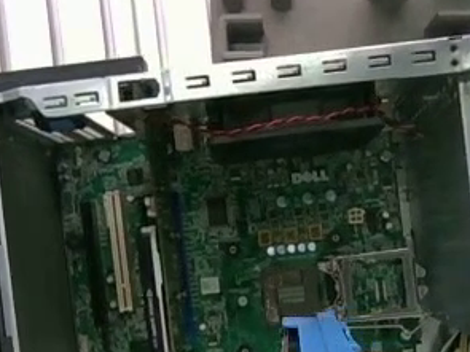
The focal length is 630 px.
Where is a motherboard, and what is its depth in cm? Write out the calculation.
Location: (198, 247)
Edges: (75, 305), (416, 271)
Span in pixels = sqrt((416 - 75)^2 + (305 - 271)^2) = 343 px
Physical span: about 24.5 cm
Depth = focal length * physical span / span in pixels = 630 * 24.5 / 343 = 45.0 cm
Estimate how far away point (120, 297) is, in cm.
44.3
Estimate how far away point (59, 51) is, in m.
0.475
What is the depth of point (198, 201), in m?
0.458
